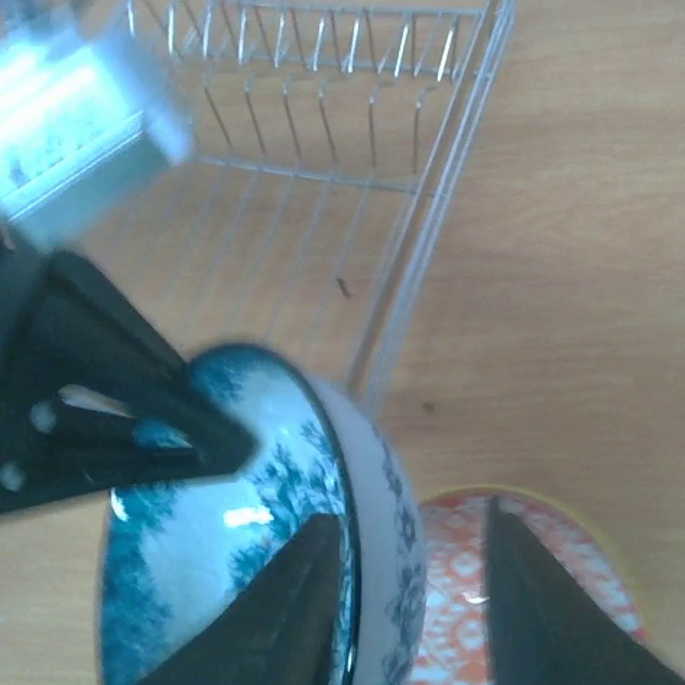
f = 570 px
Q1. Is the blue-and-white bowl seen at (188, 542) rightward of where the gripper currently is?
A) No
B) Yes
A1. A

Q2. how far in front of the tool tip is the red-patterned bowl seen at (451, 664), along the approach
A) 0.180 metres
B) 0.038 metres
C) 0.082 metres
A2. C

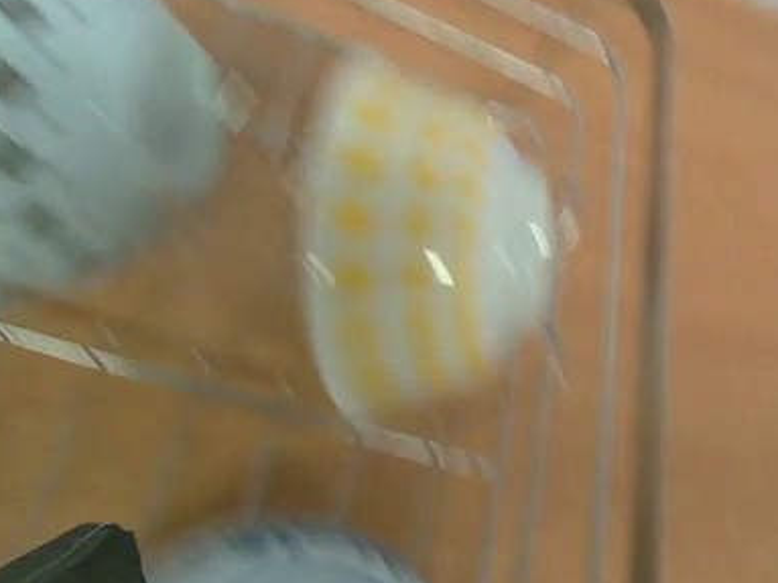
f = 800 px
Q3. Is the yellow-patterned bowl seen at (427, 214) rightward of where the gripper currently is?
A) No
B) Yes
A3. A

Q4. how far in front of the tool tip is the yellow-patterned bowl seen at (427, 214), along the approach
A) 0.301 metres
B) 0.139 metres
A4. B

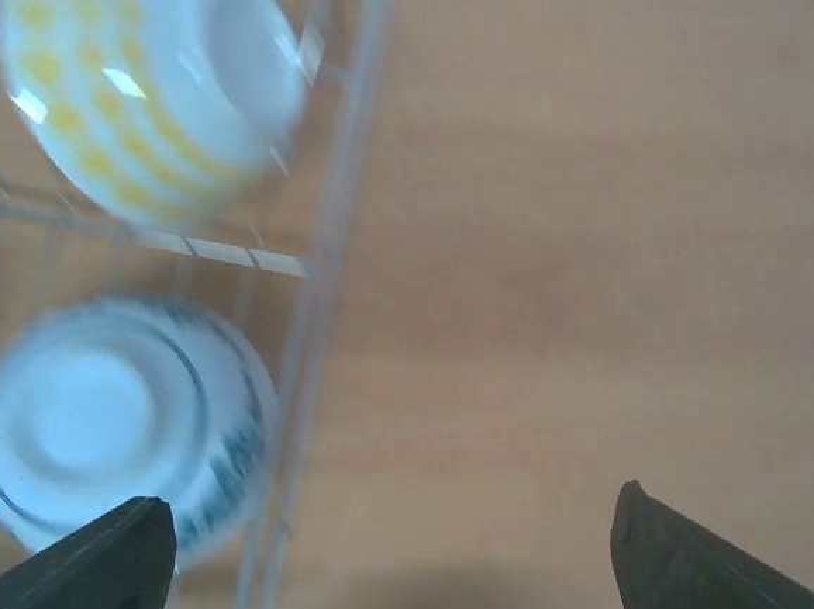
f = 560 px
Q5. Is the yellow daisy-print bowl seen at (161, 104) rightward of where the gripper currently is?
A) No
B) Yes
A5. A

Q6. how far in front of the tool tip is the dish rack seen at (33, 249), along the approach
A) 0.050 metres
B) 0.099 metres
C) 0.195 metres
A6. C

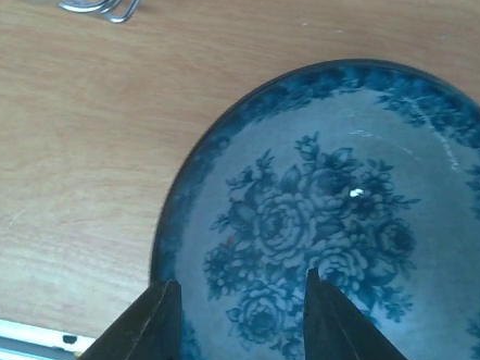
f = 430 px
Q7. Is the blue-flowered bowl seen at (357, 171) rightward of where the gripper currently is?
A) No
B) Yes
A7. B

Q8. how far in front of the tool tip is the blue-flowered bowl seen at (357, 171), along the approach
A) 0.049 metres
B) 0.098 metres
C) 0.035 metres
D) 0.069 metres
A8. D

